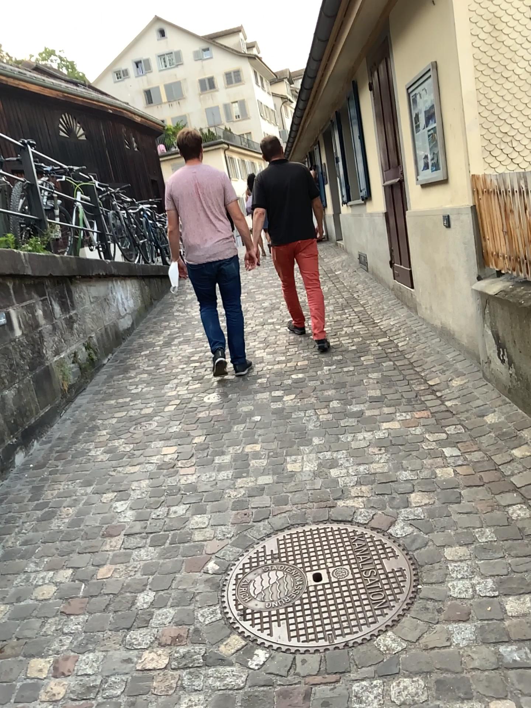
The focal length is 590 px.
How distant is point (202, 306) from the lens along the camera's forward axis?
4.60 m

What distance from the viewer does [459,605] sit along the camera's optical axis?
6.45 feet

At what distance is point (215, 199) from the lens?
4406 mm

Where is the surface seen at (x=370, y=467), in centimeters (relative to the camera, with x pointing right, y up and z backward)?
(52, -58, -294)

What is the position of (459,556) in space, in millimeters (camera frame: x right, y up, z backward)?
(718, -760, -2201)

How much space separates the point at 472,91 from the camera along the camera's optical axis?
3326mm

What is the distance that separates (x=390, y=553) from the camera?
229 centimetres

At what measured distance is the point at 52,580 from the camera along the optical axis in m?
2.45

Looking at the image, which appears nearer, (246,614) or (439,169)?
(246,614)

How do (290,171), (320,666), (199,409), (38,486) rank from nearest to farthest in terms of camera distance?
(320,666) → (38,486) → (199,409) → (290,171)

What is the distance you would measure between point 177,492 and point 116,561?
1.83ft

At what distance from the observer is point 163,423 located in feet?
13.0

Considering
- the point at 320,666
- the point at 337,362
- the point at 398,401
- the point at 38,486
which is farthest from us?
the point at 337,362

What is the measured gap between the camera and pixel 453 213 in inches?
150

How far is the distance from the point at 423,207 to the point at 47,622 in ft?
12.0

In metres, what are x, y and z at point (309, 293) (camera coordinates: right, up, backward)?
(0.36, 0.49, -4.91)

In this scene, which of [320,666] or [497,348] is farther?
[497,348]

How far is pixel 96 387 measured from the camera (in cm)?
493

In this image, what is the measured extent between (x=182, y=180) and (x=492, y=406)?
2.64 metres

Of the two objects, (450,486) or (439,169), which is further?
(439,169)

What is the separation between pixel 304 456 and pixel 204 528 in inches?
29.3

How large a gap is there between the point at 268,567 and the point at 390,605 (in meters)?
0.52

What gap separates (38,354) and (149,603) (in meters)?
2.59
